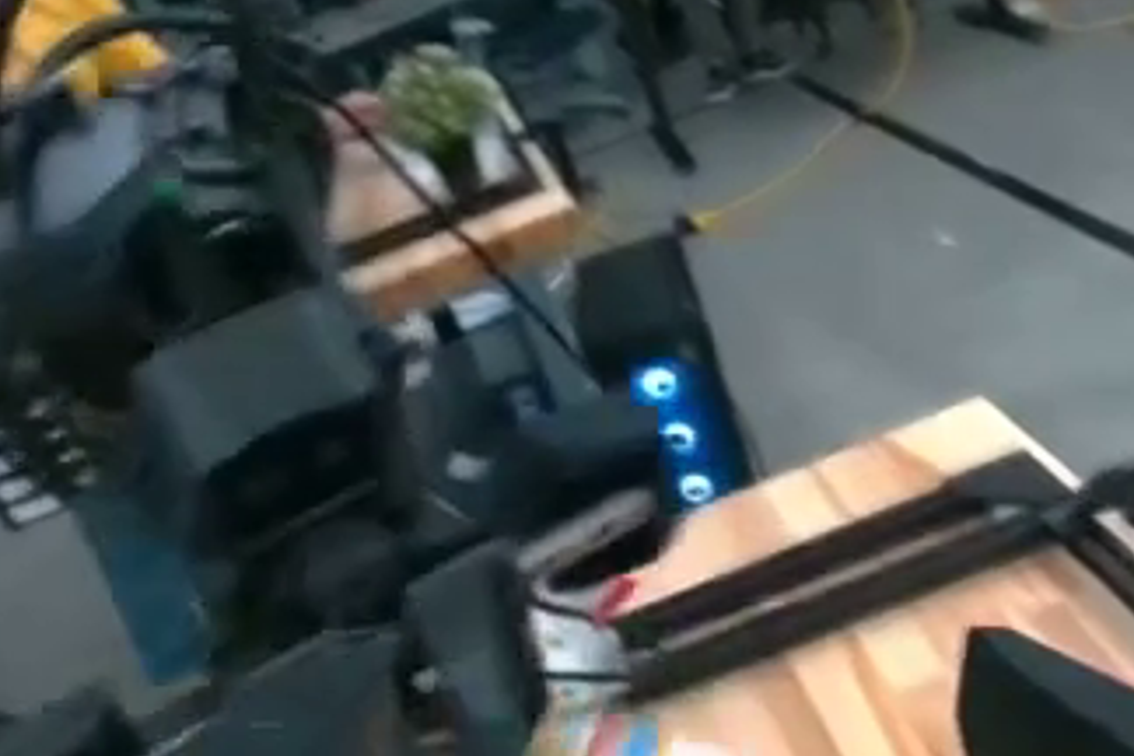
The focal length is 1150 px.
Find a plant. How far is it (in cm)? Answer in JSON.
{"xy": [442, 96], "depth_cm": 172.3}
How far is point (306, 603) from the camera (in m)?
0.272
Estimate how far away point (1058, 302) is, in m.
2.608
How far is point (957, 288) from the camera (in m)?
2.824
